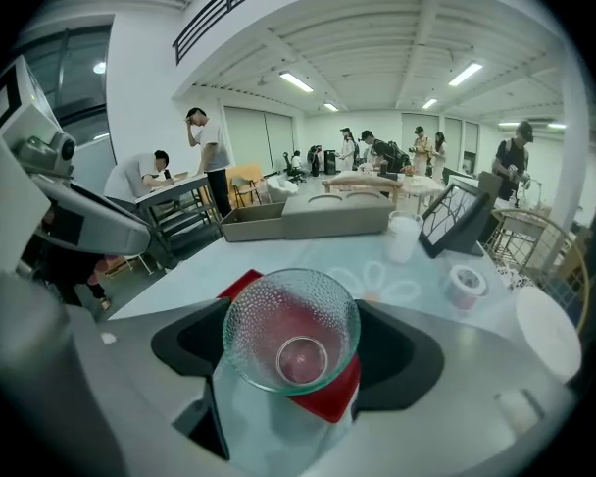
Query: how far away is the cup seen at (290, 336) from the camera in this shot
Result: about 8.4 cm
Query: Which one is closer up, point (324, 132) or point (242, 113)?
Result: point (242, 113)
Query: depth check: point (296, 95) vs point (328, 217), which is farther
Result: point (296, 95)
